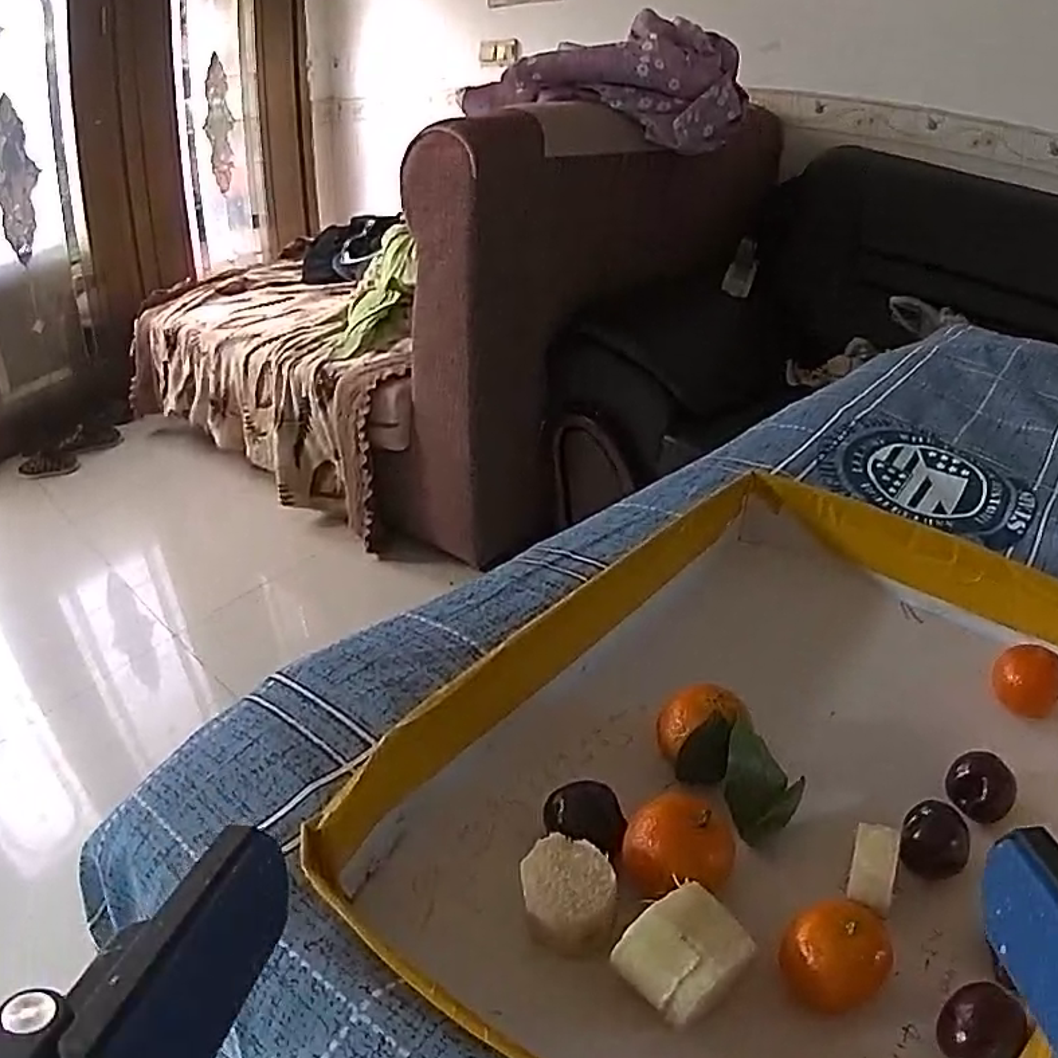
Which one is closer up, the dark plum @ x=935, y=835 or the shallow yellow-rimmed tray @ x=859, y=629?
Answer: the dark plum
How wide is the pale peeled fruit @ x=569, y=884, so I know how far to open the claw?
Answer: approx. 2.8 centimetres
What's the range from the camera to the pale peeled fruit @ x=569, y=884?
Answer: approx. 23.6 centimetres
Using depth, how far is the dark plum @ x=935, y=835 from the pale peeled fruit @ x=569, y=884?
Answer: approx. 13.0 centimetres
